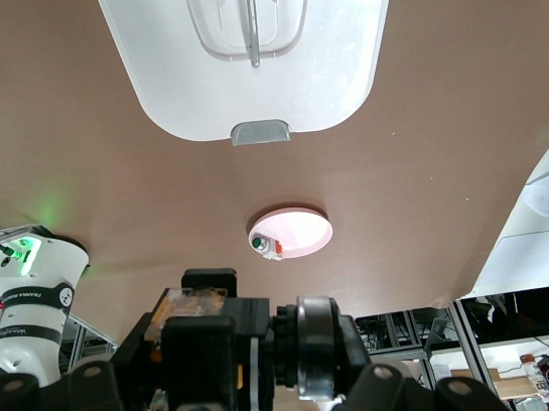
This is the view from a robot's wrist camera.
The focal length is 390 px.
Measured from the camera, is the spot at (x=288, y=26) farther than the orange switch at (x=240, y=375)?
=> Yes.
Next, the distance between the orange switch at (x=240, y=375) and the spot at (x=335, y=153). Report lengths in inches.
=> Best guess: 23.3 in.
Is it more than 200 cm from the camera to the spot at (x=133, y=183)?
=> No.
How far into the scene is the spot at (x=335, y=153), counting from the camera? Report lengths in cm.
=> 68.6 cm from the camera.
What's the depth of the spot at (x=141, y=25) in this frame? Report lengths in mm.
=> Its depth is about 322 mm.
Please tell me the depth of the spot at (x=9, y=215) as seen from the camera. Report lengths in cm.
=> The depth is 74.3 cm.
